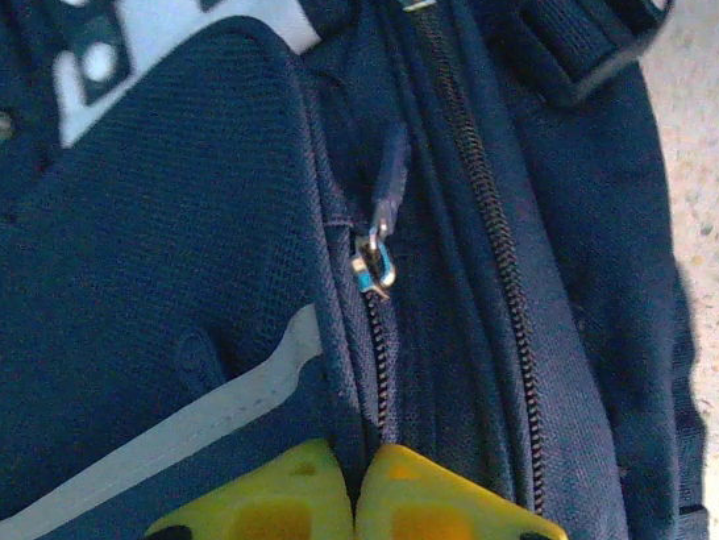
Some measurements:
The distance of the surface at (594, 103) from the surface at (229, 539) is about thirteen centimetres.
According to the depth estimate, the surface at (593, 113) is fourteen centimetres from the camera.
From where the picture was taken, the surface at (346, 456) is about eight centimetres away.
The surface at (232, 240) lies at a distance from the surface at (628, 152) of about ten centimetres.
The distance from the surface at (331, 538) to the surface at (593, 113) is twelve centimetres.
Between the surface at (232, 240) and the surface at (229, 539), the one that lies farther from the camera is the surface at (232, 240).
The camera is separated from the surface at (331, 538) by six centimetres.
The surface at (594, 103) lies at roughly fourteen centimetres from the camera.
